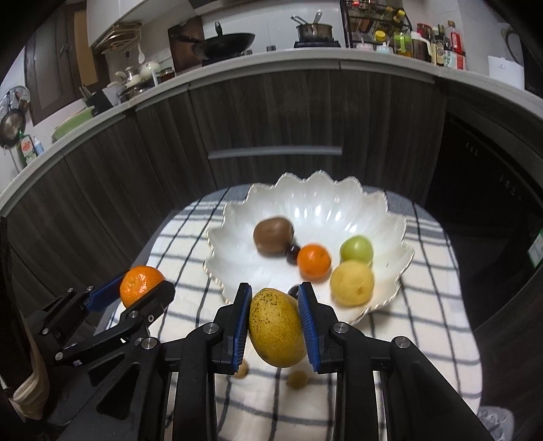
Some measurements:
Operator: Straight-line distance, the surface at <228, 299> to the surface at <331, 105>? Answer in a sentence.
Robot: It comes to 703 mm.
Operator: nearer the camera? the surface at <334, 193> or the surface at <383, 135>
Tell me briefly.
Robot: The surface at <334, 193>.
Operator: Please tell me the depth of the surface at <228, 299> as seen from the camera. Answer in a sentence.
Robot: That's 217 mm.
